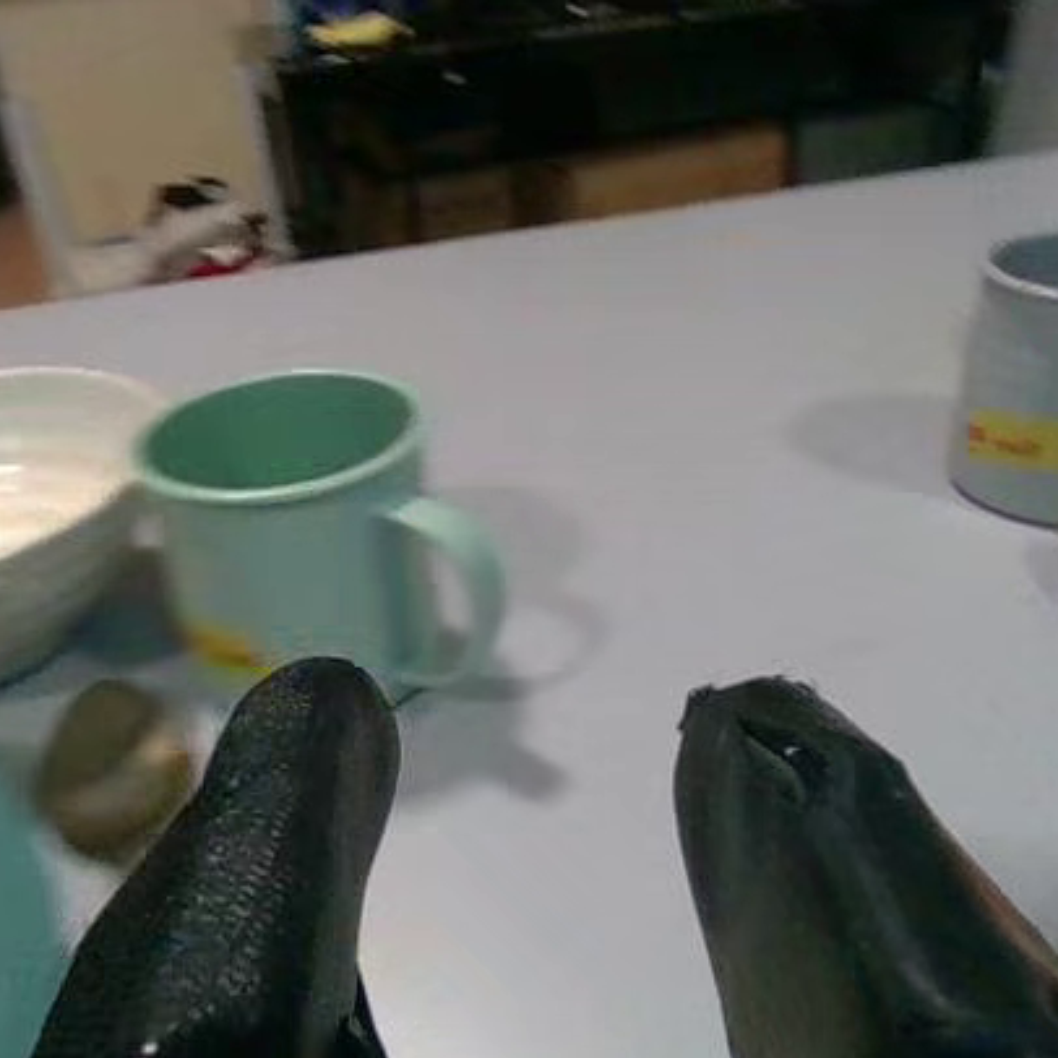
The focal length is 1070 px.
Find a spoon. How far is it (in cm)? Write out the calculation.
Position in the image: (113, 762)
Opposite edges: (59, 840), (164, 701)
Apparent size = √((164 − 59)² + (840 − 701)²) = 174 px
Actual size ≈ 4.8 cm
Depth = focal length × actual size ÷ apparent size = 1070 × 4.8 ÷ 174 = 29.5 cm
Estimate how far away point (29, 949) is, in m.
0.212
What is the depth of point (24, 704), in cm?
31.9
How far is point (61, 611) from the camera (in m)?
0.312
